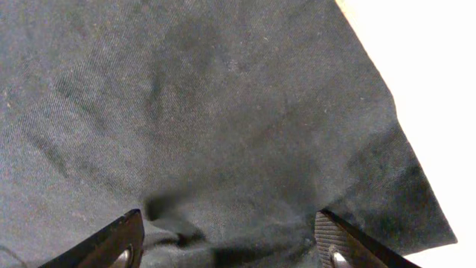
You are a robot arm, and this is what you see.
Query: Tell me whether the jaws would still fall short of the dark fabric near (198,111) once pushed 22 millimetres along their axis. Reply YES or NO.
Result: NO
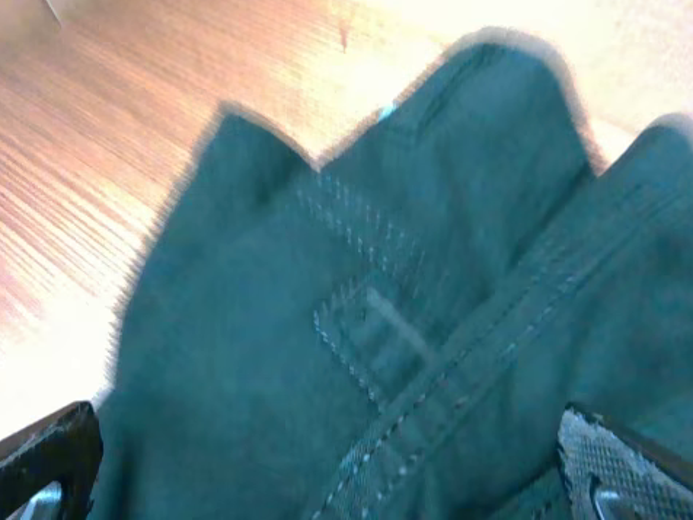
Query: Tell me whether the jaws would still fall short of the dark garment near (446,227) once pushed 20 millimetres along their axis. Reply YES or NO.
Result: YES
